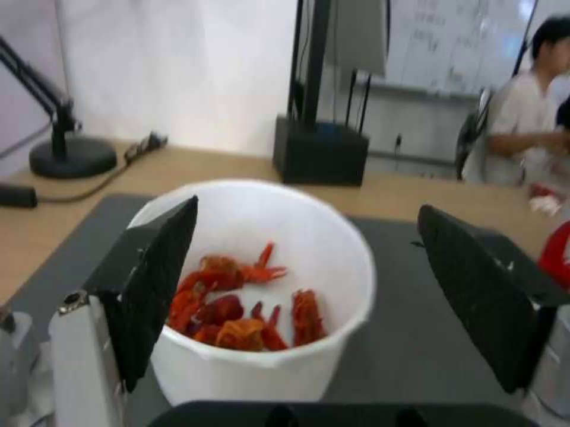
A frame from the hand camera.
Depth comparison between pixel x=297, y=286 and pixel x=339, y=366: which is farther? Use a full sentence.
Answer: Measured from the camera, the farther of pixel x=297, y=286 and pixel x=339, y=366 is pixel x=297, y=286.
How far is pixel x=82, y=206 from where the picture was taken? [meters] Tell me briefly.
Answer: The depth at pixel x=82, y=206 is 0.476 m.
Estimate the distance between the camera and pixel x=423, y=370. [meters] Tell me briefly.
Answer: The distance between the lens and pixel x=423, y=370 is 0.316 m.
how far pixel x=126, y=292 from pixel x=469, y=362
[meters] Tell me briefly.
Answer: The Euclidean distance from pixel x=126, y=292 to pixel x=469, y=362 measures 0.377 m.
How long would a straight line from pixel x=423, y=370 to pixel x=469, y=312 be? [meters] Use a full sentence.
Answer: The segment joining pixel x=423, y=370 and pixel x=469, y=312 has a length of 0.263 m.
Given pixel x=469, y=312 and pixel x=469, y=362, return the one farther from the camera. Use a full sentence.
Answer: Between pixel x=469, y=362 and pixel x=469, y=312, the one that lies farther from the camera is pixel x=469, y=362.
